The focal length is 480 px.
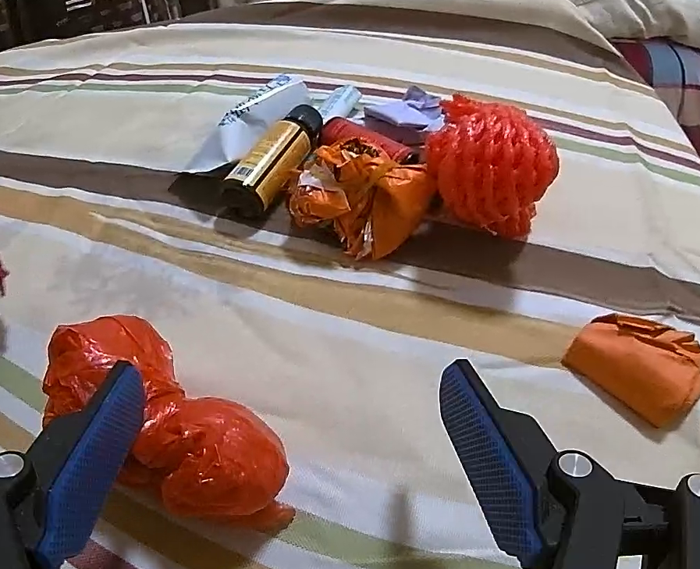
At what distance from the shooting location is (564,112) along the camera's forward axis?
0.963 ft

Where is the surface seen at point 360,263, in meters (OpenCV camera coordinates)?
(0.004, -0.009, 0.203)

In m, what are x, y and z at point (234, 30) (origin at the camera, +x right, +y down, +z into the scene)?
(-0.102, -0.233, 0.390)

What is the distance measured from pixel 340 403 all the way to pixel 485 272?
8.5 cm

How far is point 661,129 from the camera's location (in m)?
0.29

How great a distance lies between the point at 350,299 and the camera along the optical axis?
0.624 ft

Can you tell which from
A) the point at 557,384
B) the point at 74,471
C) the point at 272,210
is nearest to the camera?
the point at 74,471

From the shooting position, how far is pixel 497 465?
0.09 metres

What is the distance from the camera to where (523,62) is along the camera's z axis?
0.35 meters

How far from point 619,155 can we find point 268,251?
22.1cm

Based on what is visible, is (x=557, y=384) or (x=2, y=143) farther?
(x=2, y=143)

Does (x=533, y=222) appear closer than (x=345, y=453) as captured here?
No

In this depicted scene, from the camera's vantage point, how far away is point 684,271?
19.4cm

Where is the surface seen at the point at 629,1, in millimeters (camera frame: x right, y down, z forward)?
(346, -321, 428)

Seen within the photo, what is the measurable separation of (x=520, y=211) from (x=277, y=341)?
11.3cm

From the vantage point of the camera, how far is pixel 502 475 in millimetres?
82

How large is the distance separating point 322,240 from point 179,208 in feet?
0.25

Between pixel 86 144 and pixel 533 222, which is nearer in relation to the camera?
pixel 533 222

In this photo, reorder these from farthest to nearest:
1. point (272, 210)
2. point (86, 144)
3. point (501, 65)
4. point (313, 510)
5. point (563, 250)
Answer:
point (501, 65) → point (86, 144) → point (272, 210) → point (563, 250) → point (313, 510)

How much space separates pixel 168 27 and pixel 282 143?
32.2 centimetres

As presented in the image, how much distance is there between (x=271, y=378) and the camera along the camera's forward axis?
166 millimetres

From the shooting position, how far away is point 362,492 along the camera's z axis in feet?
0.46

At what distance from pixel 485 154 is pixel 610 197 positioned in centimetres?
11.3
